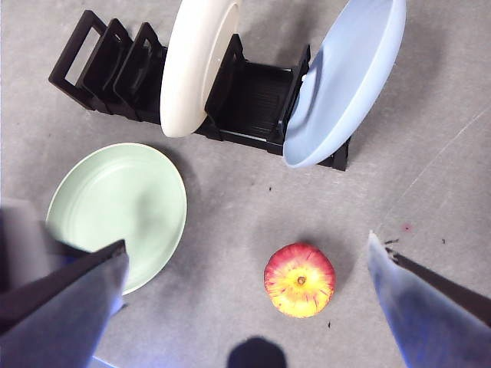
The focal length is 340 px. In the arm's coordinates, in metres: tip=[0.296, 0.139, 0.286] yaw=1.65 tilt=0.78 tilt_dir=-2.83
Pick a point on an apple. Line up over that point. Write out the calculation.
Apple: at (299, 280)
Spot straight below the gripper: (298, 292)
Gap right in the picture ≈ 0.002 m
Gap up in the picture ≈ 0.010 m
Picture right, in the arm's axes = (cos(yaw), sin(yaw)) = (cos(1.65), sin(1.65)) = (-0.079, 0.997)
Picture up, in the arm's axes = (-sin(yaw), cos(yaw)) = (-0.997, -0.079)
Move = gap right · picture right + gap up · picture up = 0.002 · (-0.079, 0.997) + 0.010 · (-0.997, -0.079) = (-0.010, 0.001) m
New position = tip + move = (0.296, 0.139) + (-0.010, 0.001) = (0.286, 0.140) m
Distance to move = √((-0.010)² + 0.001²) = 0.010 m
Already lined up (within 0.02 m)? 0.010 < 0.02, so yes
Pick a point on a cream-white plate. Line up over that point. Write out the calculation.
Cream-white plate: at (196, 65)
Spot straight below the gripper: (298, 292)
Gap right in the picture ≈ -0.073 m
Gap up in the picture ≈ 0.182 m
Picture right, in the arm's axes = (cos(yaw), sin(yaw)) = (cos(1.65), sin(1.65)) = (-0.079, 0.997)
Picture up, in the arm's axes = (-sin(yaw), cos(yaw)) = (-0.997, -0.079)
Move = gap right · picture right + gap up · picture up = -0.073 · (-0.079, 0.997) + 0.182 · (-0.997, -0.079) = (-0.176, -0.087) m
New position = tip + move = (0.296, 0.139) + (-0.176, -0.087) = (0.120, 0.052) m
Distance to move = √((-0.176)² + (-0.087)²) = 0.196 m
Already lined up (within 0.02 m)? 0.196 ≥ 0.02, so no
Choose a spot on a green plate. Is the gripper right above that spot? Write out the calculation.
Green plate: at (118, 211)
Spot straight below the gripper: (298, 292)
Gap right in the picture ≈ -0.240 m
Gap up in the picture ≈ 0.109 m
Picture right, in the arm's axes = (cos(yaw), sin(yaw)) = (cos(1.65), sin(1.65)) = (-0.079, 0.997)
Picture up, in the arm's axes = (-sin(yaw), cos(yaw)) = (-0.997, -0.079)
Move = gap right · picture right + gap up · picture up = -0.240 · (-0.079, 0.997) + 0.109 · (-0.997, -0.079) = (-0.090, -0.248) m
New position = tip + move = (0.296, 0.139) + (-0.090, -0.248) = (0.206, -0.109) m
Distance to move = √((-0.090)² + (-0.248)²) = 0.264 m
Lined up (within 0.02 m)? 0.264 ≥ 0.02, so no
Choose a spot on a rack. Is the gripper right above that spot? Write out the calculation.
Rack: at (92, 62)
Spot straight below the gripper: (298, 292)
Gap right in the picture ≈ -0.263 m
Gap up in the picture ≈ 0.295 m
Picture right, in the arm's axes = (cos(yaw), sin(yaw)) = (cos(1.65), sin(1.65)) = (-0.079, 0.997)
Picture up, in the arm's axes = (-sin(yaw), cos(yaw)) = (-0.997, -0.079)
Move = gap right · picture right + gap up · picture up = -0.263 · (-0.079, 0.997) + 0.295 · (-0.997, -0.079) = (-0.273, -0.286) m
New position = tip + move = (0.296, 0.139) + (-0.273, -0.286) = (0.023, -0.147) m
Distance to move = √((-0.273)² + (-0.286)²) = 0.395 m
Lined up (within 0.02 m)? 0.395 ≥ 0.02, so no
